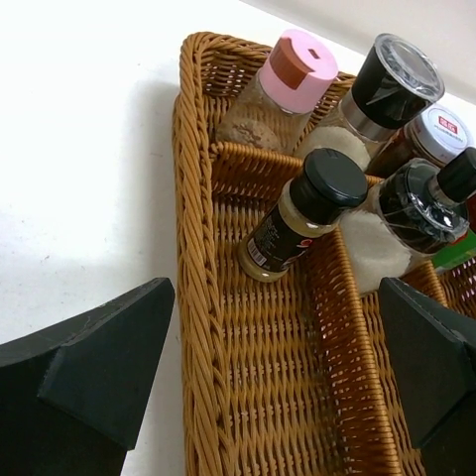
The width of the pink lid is four centimetres.
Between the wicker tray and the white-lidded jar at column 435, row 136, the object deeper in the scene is the white-lidded jar.
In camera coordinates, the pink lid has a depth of twenty-five centimetres.
